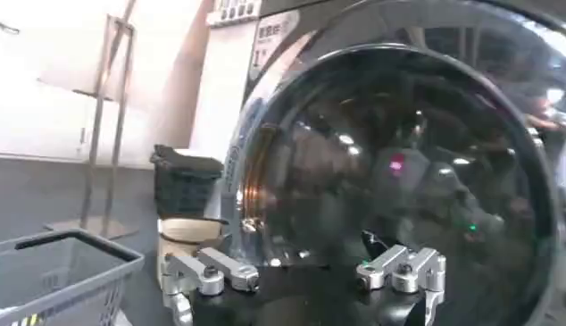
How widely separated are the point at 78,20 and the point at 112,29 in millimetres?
141

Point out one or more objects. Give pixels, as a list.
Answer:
- dryer door (398,159)

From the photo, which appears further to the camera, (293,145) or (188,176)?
(188,176)

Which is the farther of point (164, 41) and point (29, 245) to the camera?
point (164, 41)

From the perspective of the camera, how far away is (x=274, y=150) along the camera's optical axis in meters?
0.54

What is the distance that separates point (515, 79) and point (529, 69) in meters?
0.01

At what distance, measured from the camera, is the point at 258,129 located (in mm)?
516

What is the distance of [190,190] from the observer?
1793 millimetres

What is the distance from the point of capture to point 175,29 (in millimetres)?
1626

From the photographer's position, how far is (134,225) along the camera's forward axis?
165.6 cm

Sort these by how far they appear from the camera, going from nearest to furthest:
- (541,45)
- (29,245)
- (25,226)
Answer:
(541,45)
(29,245)
(25,226)

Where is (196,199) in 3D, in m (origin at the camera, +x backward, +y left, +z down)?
(-1.835, 0.535, 0.227)

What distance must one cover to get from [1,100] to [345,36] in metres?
3.29

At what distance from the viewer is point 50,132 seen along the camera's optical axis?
2.77m

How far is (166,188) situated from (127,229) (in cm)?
31.0

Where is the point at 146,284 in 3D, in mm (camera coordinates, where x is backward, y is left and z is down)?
(-1122, 523, 465)

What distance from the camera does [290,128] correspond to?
1.738 feet

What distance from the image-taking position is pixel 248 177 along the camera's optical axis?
537 mm
